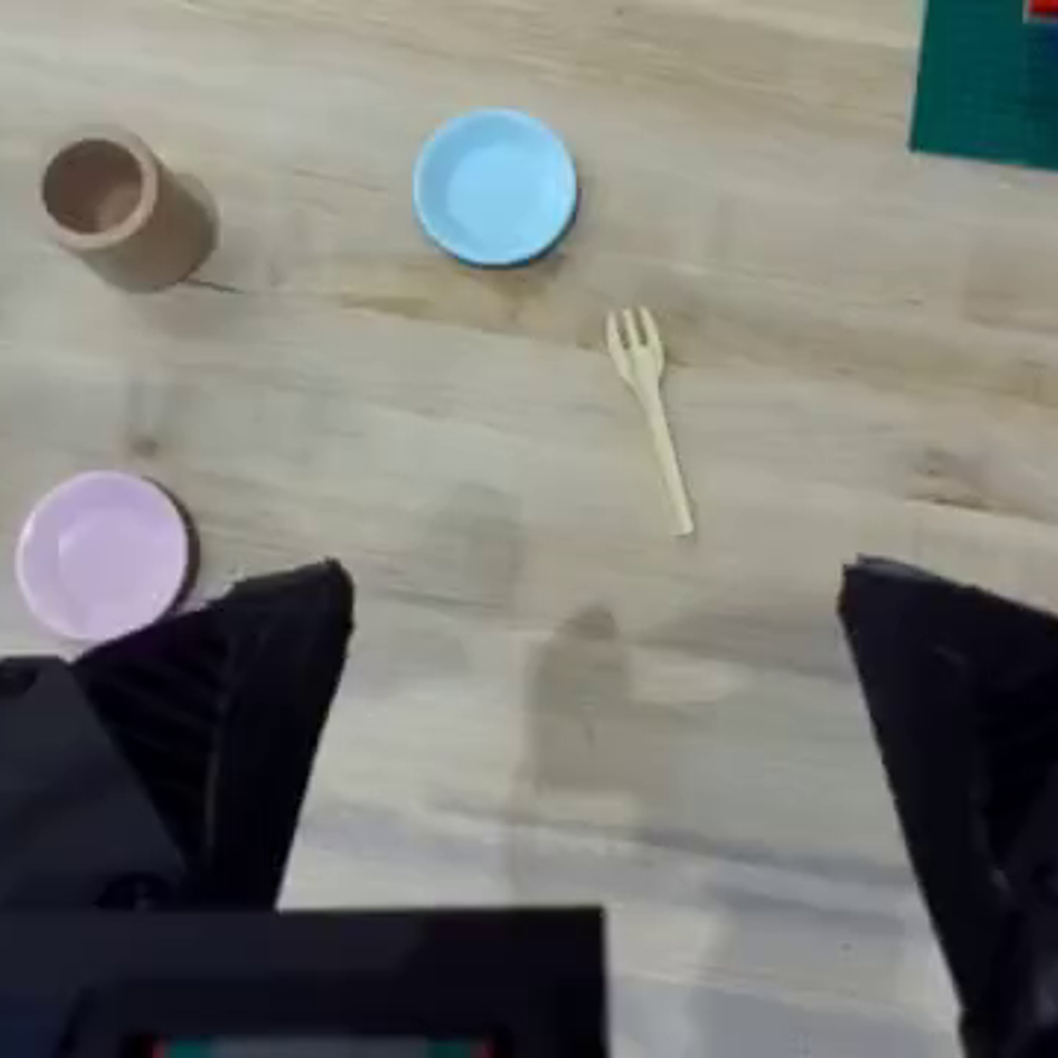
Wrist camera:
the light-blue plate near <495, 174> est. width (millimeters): 77
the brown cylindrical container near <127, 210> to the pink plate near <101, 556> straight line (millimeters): 164
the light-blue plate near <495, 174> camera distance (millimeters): 528
